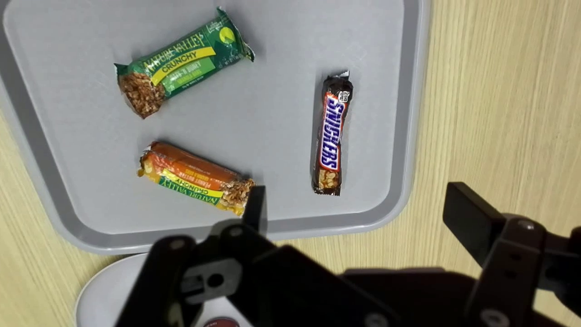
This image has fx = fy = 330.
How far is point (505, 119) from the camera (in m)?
0.380
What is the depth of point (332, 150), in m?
0.347
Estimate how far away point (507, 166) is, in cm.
40.8
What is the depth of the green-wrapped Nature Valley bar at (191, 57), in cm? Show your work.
Actual size ≈ 12.3 cm
Edges: (124, 94), (239, 32)
Size in pixels = sqrt((239 - 124)^2 + (94 - 32)^2) = 131 px
Distance = focal length * actual size / size in pixels = 330 * 12.3 / 131 = 31.0 cm
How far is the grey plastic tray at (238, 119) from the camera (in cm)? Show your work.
Actual size ≈ 41.1 cm
Edges: (11, 127), (416, 127)
Size in pixels = 416 - 11 = 405 px
Distance = focal length * actual size / size in pixels = 330 * 41.1 / 405 = 33.5 cm
